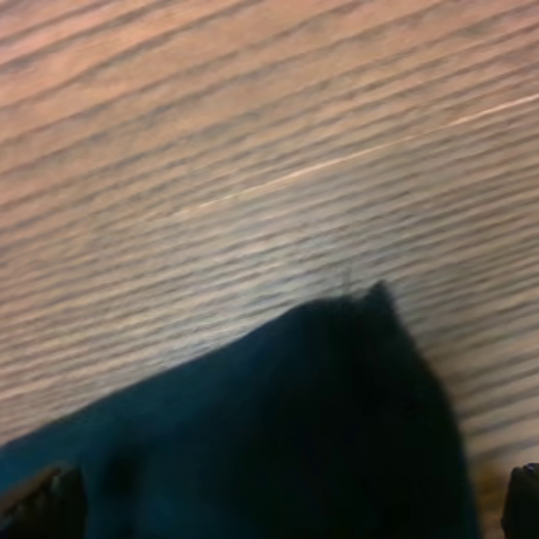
[request] gripper pushed 3.6cm where it points... still short of the fabric near <271, 462>?
[reply] No
[request] Does the ray from the fingers go within 4cm of the fabric near <271, 462>?
[reply] Yes
